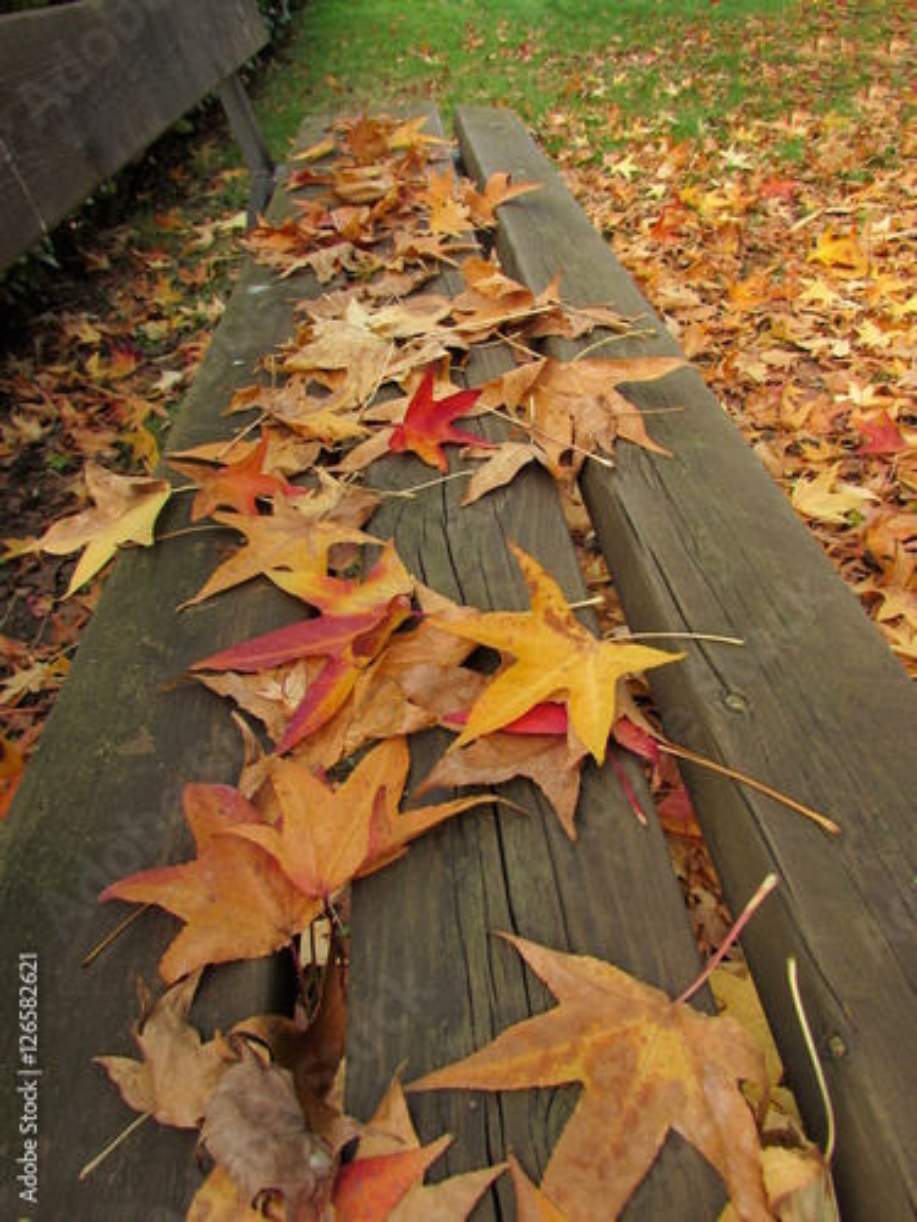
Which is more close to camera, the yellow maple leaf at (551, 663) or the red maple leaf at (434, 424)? the yellow maple leaf
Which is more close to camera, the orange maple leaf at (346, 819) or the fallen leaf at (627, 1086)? the fallen leaf
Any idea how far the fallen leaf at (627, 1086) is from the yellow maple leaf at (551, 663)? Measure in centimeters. 18 cm
